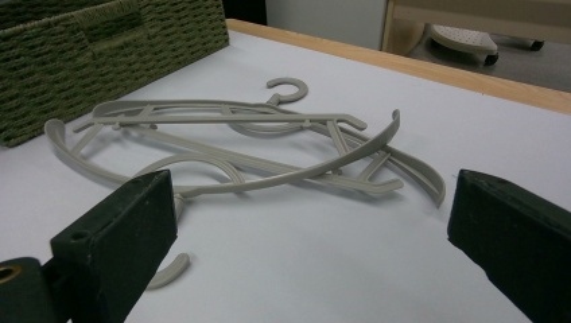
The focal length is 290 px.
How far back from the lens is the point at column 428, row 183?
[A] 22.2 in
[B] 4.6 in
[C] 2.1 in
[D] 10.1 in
D
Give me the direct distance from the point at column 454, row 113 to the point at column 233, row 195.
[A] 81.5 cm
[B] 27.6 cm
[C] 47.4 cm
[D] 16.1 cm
B
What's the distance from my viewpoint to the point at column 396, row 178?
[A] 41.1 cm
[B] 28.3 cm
B
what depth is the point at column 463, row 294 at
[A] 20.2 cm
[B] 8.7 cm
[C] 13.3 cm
A
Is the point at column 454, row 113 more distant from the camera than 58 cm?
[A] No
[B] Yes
A
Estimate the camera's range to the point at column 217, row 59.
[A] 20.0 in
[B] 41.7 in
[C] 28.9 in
A
